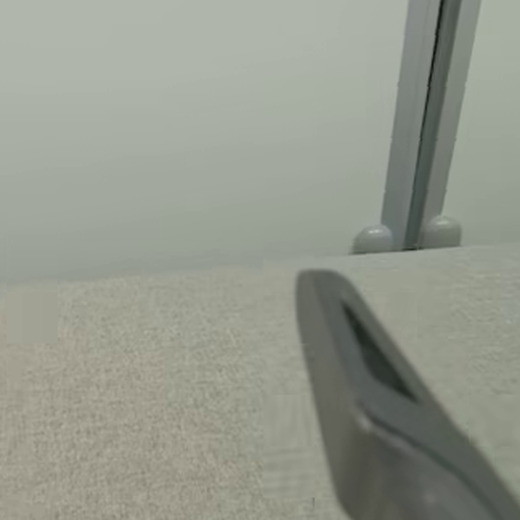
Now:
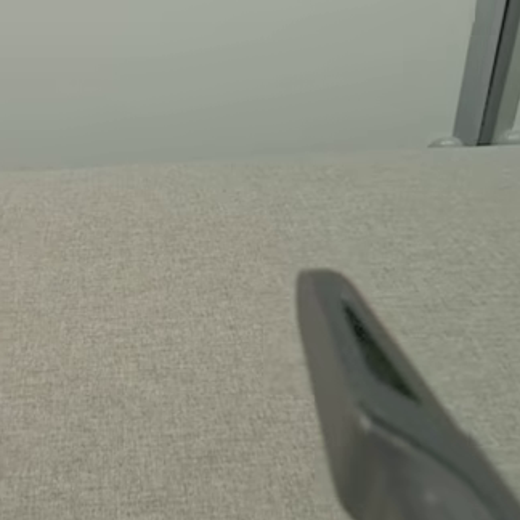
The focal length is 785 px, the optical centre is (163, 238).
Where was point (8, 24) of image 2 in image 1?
out of view
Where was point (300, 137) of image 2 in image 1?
[222, 234]
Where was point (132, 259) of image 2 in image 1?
[23, 436]
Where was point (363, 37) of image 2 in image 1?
[283, 129]
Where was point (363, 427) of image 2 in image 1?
on the gripper
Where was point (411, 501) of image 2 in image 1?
on the gripper
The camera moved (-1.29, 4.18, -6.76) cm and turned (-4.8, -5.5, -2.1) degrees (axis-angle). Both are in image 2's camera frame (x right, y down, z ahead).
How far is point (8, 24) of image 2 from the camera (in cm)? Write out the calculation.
In image 1: out of view, so can't triangulate
Depth ~ 74.7 cm
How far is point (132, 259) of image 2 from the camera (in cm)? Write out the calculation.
In image 1: (23, 436)
Lens distortion: small
With the camera's turn undone = (23, 436) rotated by (4.8, 5.5, 2.1) degrees = (96, 362)
Disparity in y = 362 - 259 = 103 px
Pixels from centre = 362 - 238 = 124 px
Depth = (focal length * move down - pixels from centre * move ahead) / disparity = (785 * 4.18 - 124 * (-6.76)) / 103 = (3281.3 - (-838.24)) / 103 = 4119.54 / 103 = 40.0 cm
